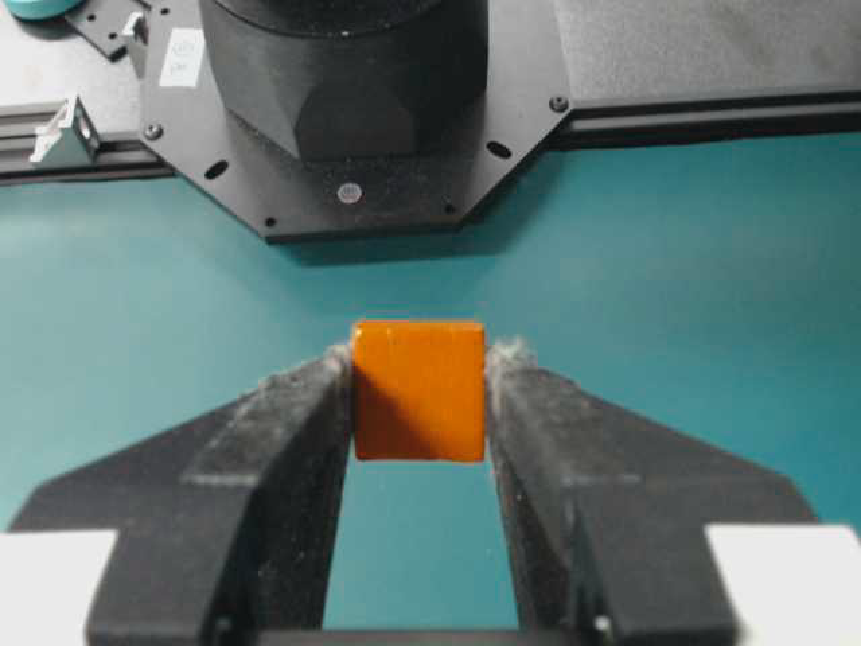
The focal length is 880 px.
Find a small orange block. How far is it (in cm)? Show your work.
Location: (417, 370)
Edges: (418, 322), (418, 459)
Size in pixels = 459 - 322 = 137 px
Physical size ~ 2.5 cm
Depth = focal length * physical size / size in pixels = 880 * 2.5 / 137 = 16.1 cm
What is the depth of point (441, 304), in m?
0.381
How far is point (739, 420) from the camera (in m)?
0.354
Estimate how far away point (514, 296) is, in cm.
38.2
